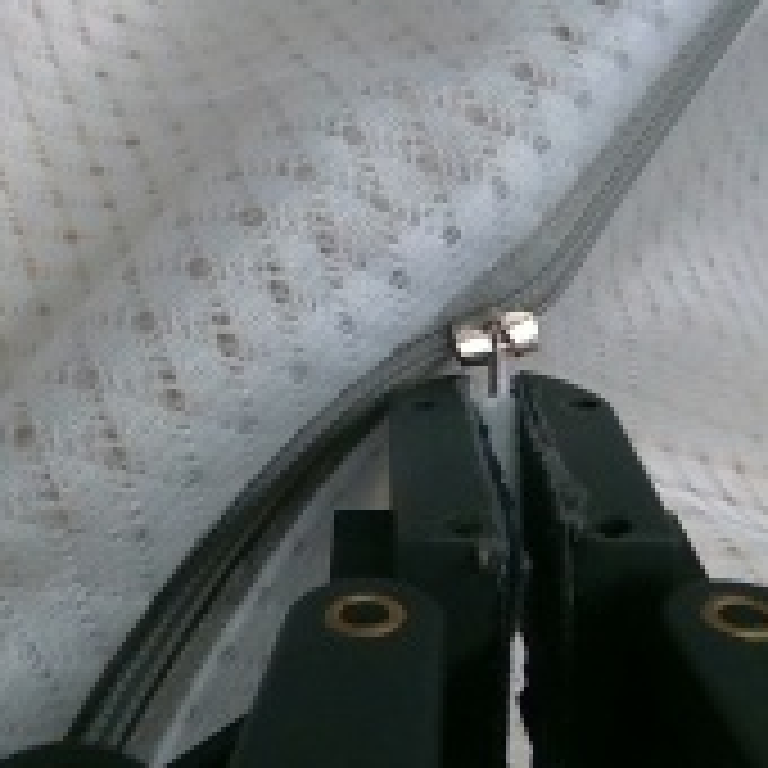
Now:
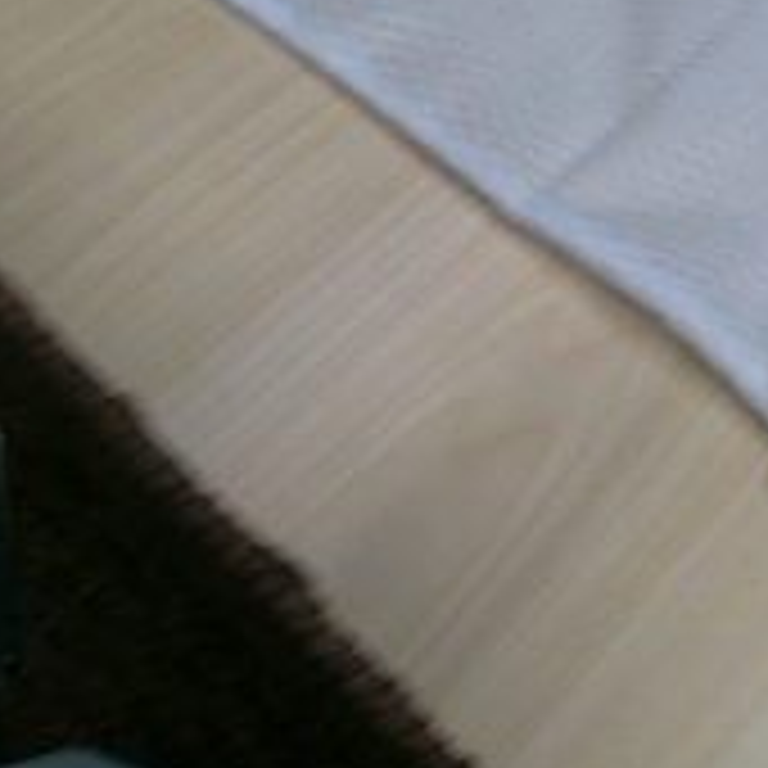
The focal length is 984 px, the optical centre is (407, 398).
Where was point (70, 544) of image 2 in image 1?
out of view
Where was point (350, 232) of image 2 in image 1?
out of view
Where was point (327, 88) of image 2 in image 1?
out of view
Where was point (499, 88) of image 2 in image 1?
out of view
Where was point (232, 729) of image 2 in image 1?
out of view
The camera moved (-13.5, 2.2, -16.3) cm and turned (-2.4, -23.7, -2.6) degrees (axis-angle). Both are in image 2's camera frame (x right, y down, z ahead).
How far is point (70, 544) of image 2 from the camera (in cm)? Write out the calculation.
In image 1: out of view, so can't triangulate
Depth ≈ 24.5 cm
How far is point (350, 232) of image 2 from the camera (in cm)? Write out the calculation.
In image 1: out of view, so can't triangulate
Depth ≈ 28.9 cm
